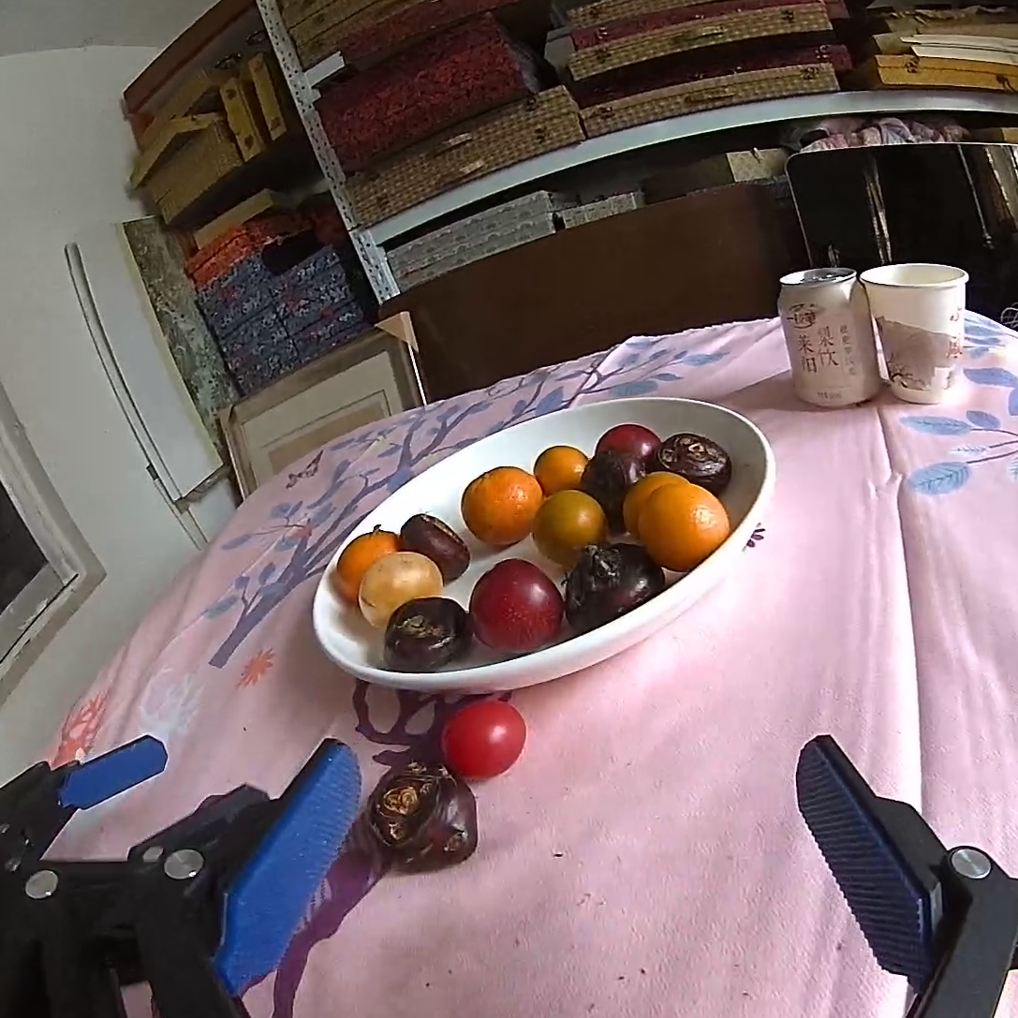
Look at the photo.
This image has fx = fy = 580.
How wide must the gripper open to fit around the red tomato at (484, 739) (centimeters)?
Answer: Width-wise, the red tomato at (484, 739) comes in at 3.3 cm.
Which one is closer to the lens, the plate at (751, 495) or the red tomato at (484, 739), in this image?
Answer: Between the red tomato at (484, 739) and the plate at (751, 495), the nearer to the camera turns out to be the red tomato.
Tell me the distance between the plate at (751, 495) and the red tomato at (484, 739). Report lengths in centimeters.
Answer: The straight-line distance between the plate at (751, 495) and the red tomato at (484, 739) is 15.4 cm.
